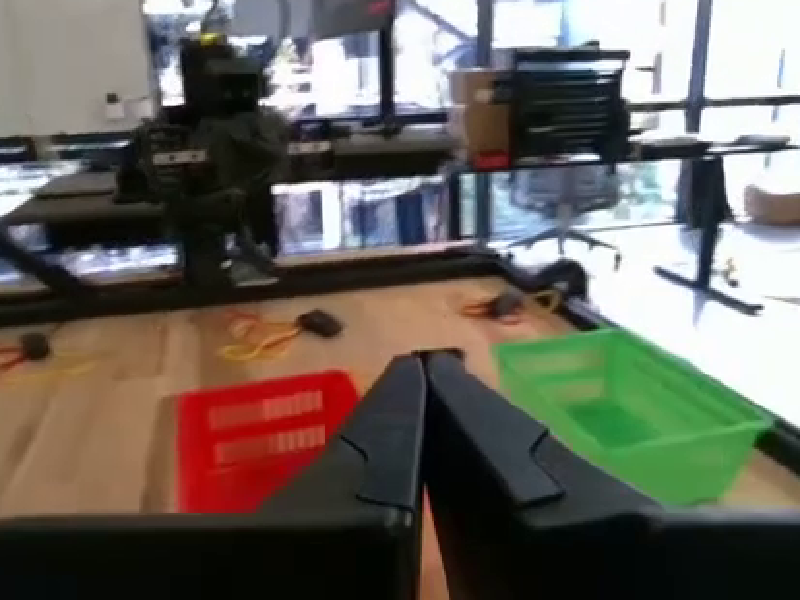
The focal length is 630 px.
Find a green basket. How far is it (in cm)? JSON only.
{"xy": [630, 405], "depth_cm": 46.8}
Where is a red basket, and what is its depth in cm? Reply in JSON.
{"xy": [260, 426], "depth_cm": 42.2}
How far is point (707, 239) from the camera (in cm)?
323.2
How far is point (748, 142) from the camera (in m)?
3.055
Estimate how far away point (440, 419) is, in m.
0.083
